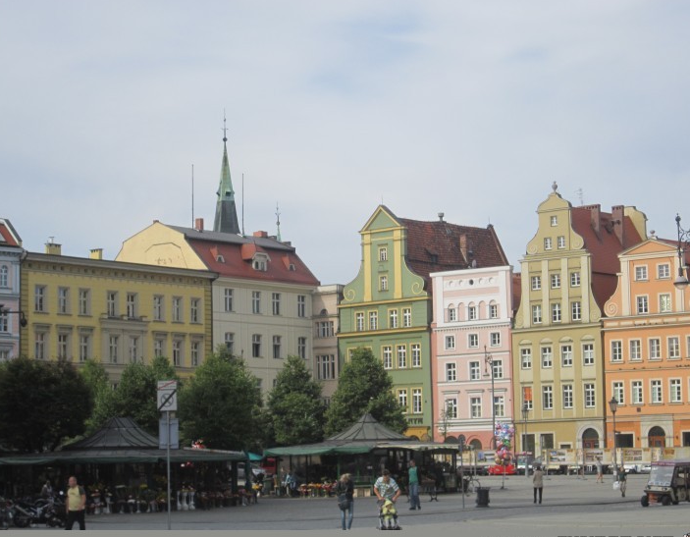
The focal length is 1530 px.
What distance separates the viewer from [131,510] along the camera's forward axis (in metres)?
56.8

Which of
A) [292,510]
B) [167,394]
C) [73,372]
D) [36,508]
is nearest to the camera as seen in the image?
[167,394]

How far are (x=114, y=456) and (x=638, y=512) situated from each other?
20.9 metres

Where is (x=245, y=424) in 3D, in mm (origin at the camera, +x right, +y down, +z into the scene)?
(-4862, 7655, 75244)

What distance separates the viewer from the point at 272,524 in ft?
147

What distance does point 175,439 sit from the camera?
37031 millimetres

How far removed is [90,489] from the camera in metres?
57.1

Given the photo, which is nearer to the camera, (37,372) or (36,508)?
(36,508)

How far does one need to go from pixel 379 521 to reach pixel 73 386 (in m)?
25.5

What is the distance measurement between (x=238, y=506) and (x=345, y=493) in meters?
23.2

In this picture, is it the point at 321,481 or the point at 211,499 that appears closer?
the point at 211,499

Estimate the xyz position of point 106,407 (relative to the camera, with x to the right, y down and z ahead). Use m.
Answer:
(-11.67, 6.82, 75.07)

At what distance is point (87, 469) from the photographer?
193 feet

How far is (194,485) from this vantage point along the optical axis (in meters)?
61.1

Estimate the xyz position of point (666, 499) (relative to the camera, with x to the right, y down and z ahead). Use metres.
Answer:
(10.43, 7.47, 49.65)

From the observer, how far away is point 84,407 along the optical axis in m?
65.9

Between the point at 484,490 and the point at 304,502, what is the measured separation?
14.2 meters

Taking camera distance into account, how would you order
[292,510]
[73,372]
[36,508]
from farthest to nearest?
[73,372], [292,510], [36,508]

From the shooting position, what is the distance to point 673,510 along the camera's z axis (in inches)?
1768

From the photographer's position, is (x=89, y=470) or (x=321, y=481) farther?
(x=321, y=481)

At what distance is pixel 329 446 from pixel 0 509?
25301 millimetres

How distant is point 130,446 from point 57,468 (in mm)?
3874

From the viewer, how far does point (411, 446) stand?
6704cm
